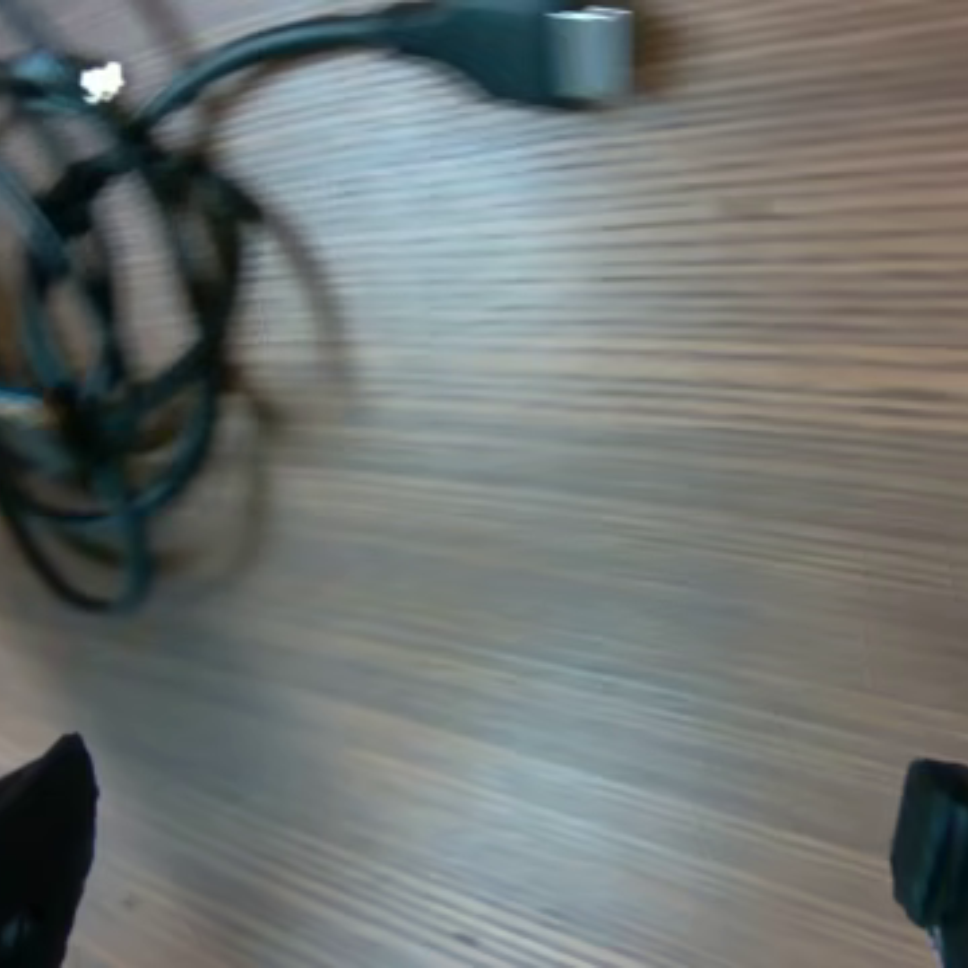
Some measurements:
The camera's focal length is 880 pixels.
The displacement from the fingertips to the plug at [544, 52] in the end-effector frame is one centimetre to the right, eight centimetres up and ten centimetres forward.
